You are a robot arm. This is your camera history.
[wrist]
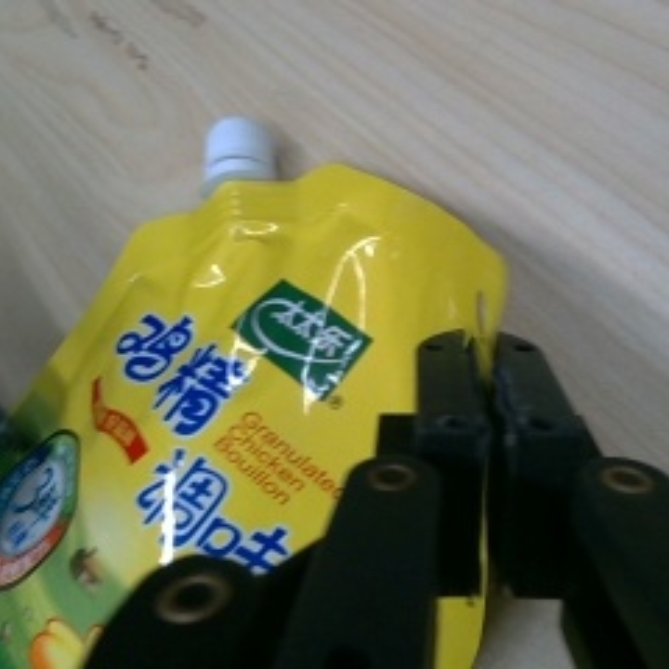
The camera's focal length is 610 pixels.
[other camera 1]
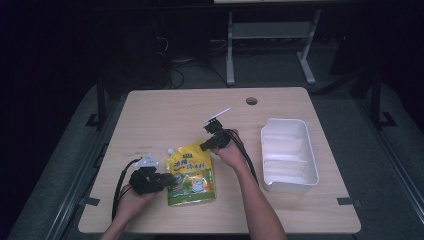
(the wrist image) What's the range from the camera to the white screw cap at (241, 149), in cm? 17.0
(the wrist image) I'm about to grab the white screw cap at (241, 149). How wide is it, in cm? 2.1
